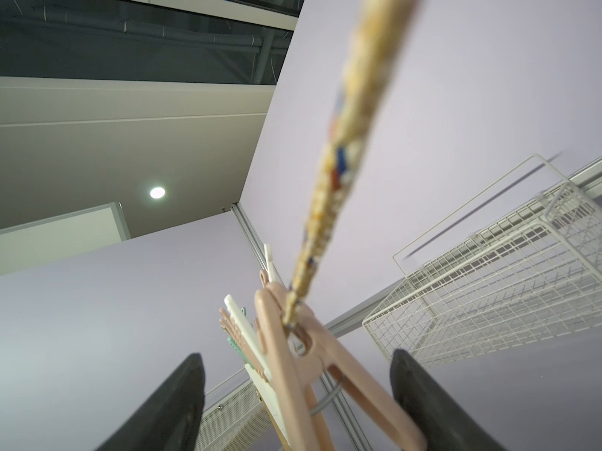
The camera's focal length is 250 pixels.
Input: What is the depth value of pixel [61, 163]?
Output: 1.414 m
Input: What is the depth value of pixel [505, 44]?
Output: 0.317 m
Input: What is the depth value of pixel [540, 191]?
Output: 0.328 m
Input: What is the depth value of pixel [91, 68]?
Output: 1.361 m
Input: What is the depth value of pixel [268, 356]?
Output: 0.071 m
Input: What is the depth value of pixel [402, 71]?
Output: 0.415 m
